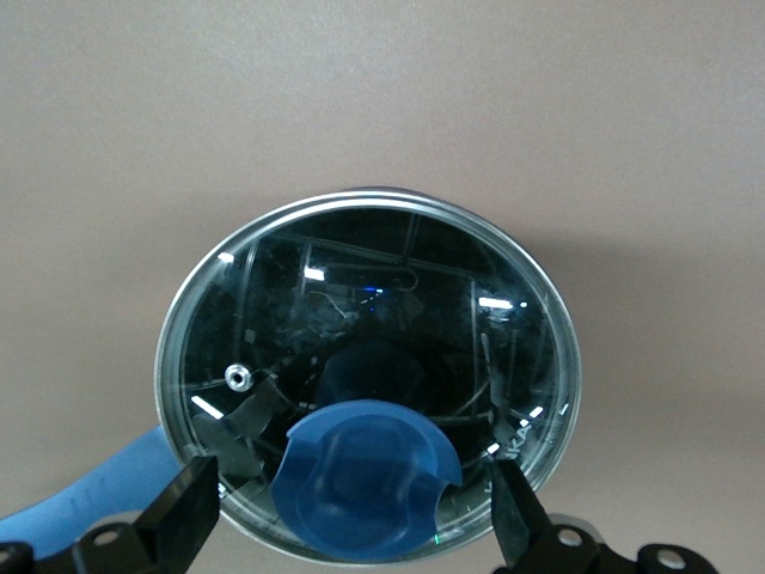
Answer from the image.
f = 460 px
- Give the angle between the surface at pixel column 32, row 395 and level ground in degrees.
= 0
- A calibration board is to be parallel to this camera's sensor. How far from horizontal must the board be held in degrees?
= 18
